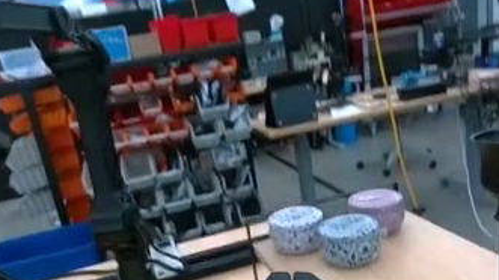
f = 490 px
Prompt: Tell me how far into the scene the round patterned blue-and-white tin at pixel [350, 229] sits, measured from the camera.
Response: Its depth is about 48.7 cm.

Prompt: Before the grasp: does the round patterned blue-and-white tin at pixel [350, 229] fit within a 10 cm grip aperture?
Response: yes

